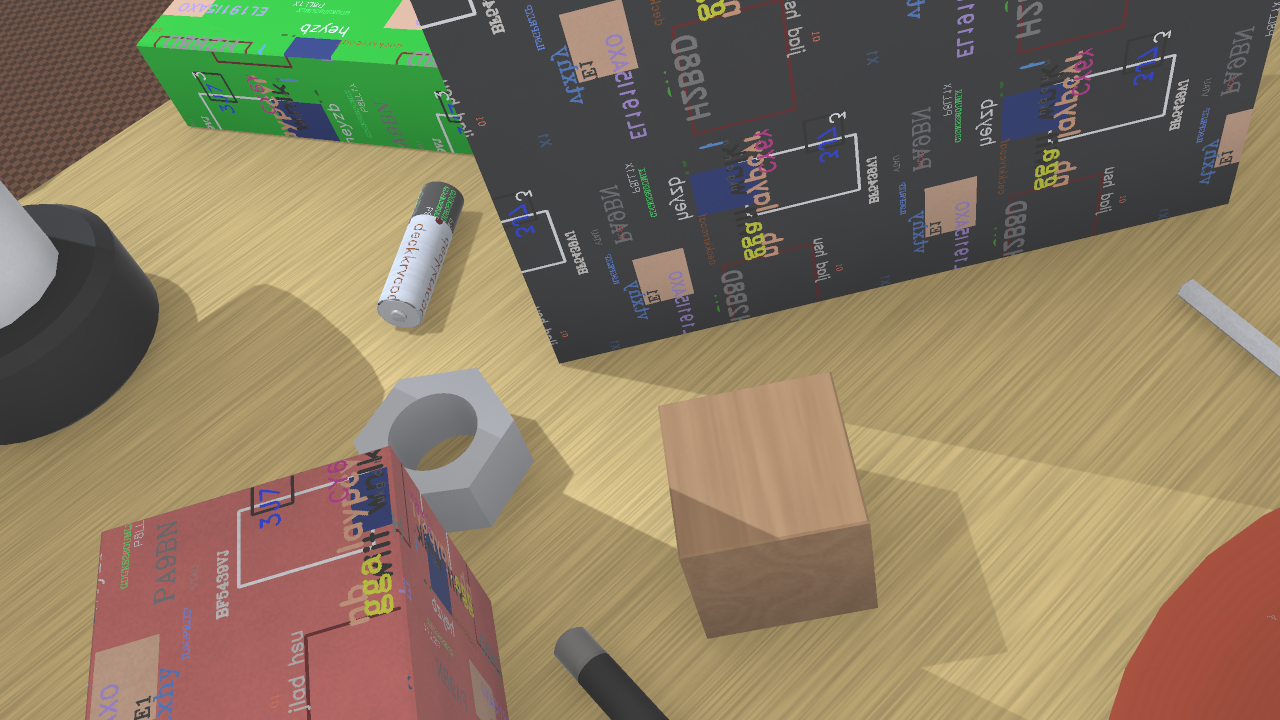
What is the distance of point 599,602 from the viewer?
0.299 m

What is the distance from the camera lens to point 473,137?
28.0 cm

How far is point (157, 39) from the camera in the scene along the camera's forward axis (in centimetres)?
42.4

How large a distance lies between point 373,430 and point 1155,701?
0.199 meters

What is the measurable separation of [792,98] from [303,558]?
0.152 m

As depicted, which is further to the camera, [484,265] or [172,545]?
[484,265]

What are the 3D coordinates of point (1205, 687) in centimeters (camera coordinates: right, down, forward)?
(11.6, 6.7, 24.6)

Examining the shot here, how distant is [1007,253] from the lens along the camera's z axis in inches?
13.31

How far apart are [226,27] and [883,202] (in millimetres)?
246

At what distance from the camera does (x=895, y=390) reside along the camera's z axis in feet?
1.050

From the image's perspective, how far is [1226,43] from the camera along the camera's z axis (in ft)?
0.953

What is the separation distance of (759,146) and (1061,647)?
0.136 metres

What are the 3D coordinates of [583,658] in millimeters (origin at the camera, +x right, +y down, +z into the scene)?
(-13, 70, 280)

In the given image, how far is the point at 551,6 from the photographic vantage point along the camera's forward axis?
0.840 feet

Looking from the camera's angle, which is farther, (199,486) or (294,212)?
(294,212)

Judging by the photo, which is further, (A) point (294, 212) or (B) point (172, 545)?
(A) point (294, 212)

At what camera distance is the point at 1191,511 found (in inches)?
11.14
